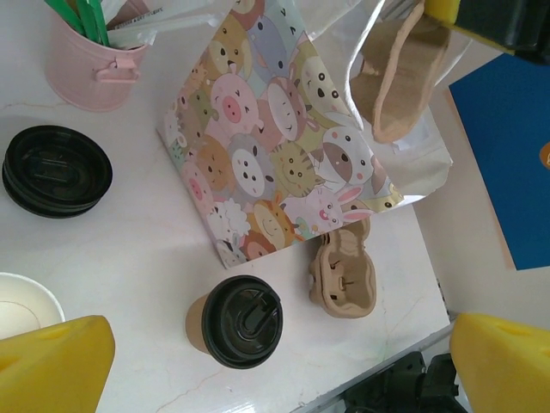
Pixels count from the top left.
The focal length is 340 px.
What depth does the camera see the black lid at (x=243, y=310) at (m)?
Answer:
0.322 m, roughly.
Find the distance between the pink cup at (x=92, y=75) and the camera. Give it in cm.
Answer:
The pink cup at (x=92, y=75) sits about 34.8 cm away.
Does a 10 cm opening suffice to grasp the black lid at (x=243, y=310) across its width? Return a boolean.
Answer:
true
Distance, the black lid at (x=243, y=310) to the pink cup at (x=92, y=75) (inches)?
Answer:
~11.2 in
